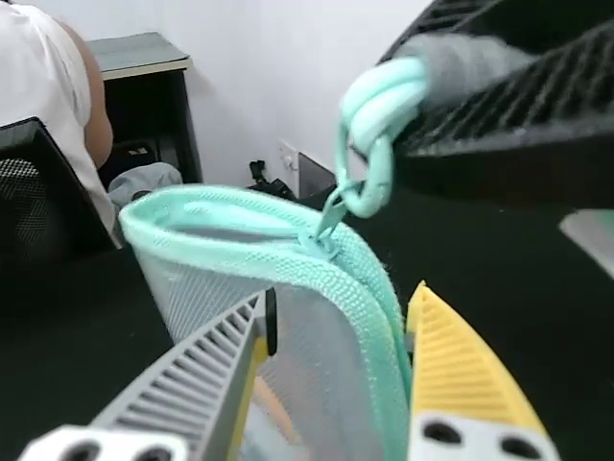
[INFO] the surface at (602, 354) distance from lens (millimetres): 337
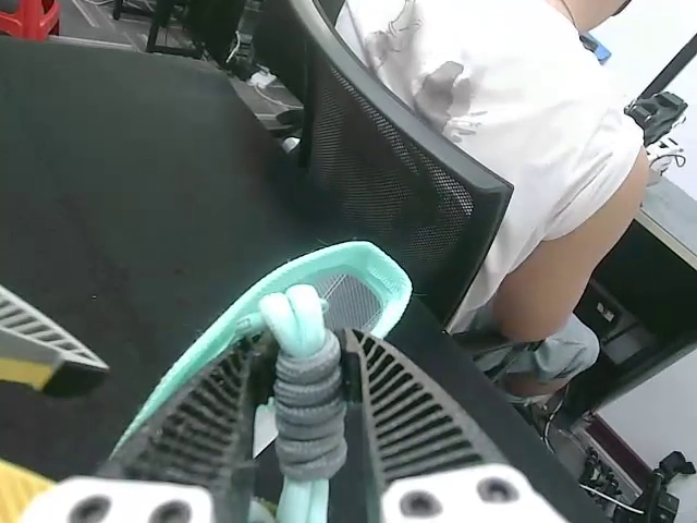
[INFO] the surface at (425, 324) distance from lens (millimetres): 484
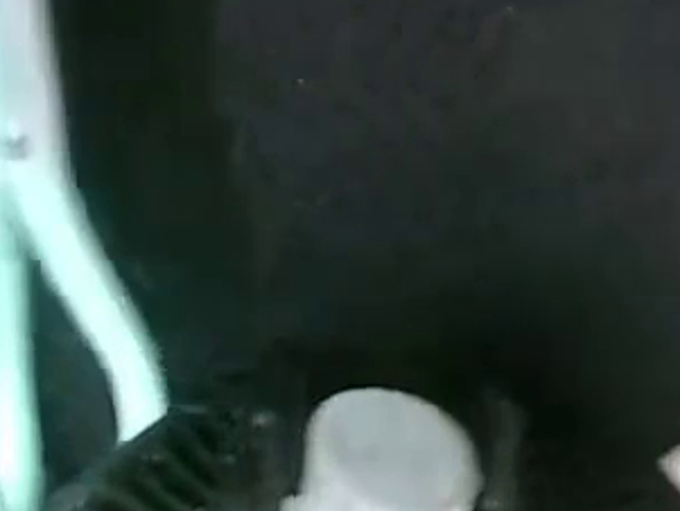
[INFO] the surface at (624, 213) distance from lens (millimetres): 114
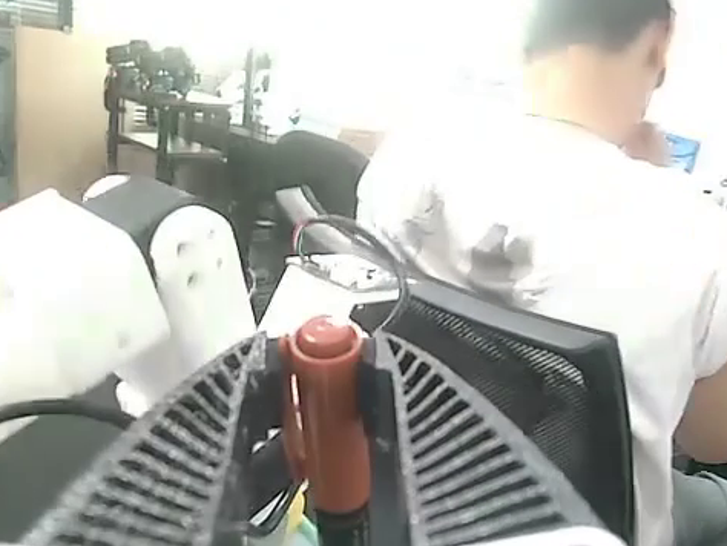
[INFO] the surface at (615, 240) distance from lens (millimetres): 575
